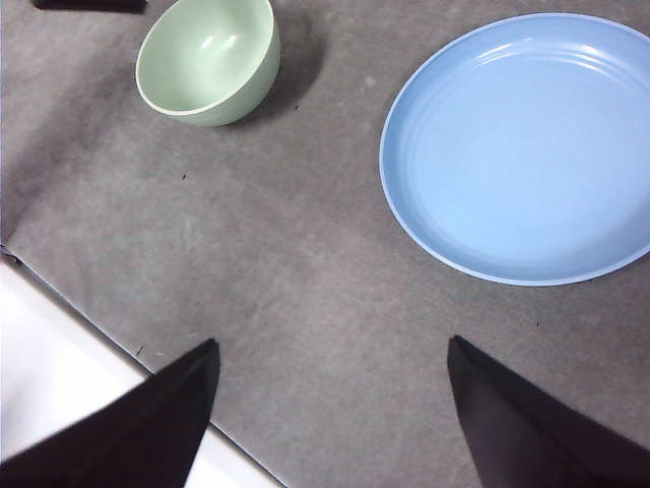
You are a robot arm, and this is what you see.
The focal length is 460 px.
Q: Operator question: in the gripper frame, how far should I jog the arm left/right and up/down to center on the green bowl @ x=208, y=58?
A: left by 0.123 metres, then up by 0.077 metres
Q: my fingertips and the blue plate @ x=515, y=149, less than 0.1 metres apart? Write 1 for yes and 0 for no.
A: 0
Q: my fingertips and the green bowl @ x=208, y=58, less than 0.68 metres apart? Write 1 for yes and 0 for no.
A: 1
